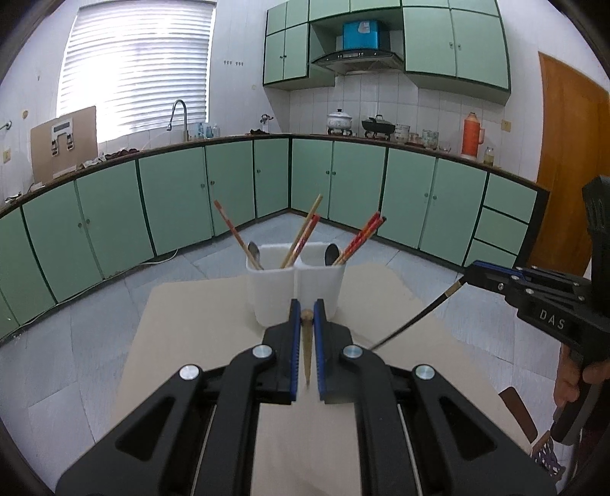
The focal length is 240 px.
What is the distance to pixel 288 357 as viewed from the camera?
78 mm

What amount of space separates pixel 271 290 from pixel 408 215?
1.499 meters

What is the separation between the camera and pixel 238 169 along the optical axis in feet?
5.622

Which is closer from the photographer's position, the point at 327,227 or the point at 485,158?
the point at 485,158

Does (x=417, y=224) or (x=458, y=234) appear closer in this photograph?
(x=458, y=234)

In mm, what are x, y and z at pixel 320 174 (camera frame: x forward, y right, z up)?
(1972, 117, 659)

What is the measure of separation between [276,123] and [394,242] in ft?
6.204

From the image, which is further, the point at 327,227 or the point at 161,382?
the point at 327,227

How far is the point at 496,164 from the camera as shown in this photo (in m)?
1.368

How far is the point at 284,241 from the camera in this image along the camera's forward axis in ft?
5.925

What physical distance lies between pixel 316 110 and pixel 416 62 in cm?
139.0

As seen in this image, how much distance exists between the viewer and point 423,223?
5.008 feet

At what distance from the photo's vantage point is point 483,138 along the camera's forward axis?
1153 mm

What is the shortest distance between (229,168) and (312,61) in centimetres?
126.6

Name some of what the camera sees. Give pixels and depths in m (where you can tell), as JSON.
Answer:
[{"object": "light wooden chopstick", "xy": [307, 355]}, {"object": "beige table", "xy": [191, 324], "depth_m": 0.374}, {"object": "handles", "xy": [577, 414]}]

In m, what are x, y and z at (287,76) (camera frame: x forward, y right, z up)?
(1.853, -0.188, 1.727)

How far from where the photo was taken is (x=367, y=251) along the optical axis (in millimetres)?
1705

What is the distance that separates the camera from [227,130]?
6.670 feet
